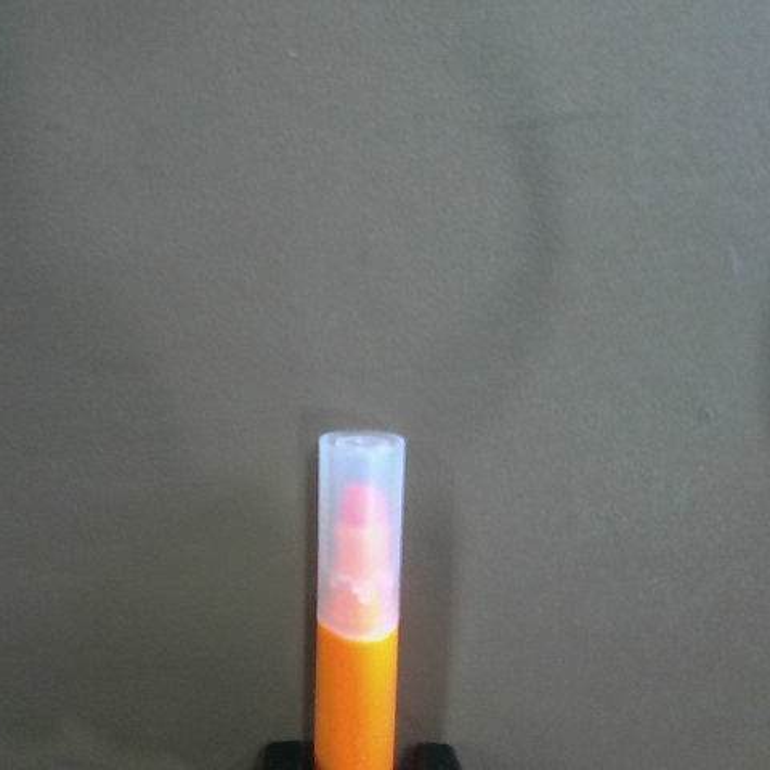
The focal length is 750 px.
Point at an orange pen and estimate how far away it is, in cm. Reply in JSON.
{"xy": [360, 464], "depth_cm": 13.2}
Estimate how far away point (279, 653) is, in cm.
14.8
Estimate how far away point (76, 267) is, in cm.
13.8
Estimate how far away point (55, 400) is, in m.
0.142
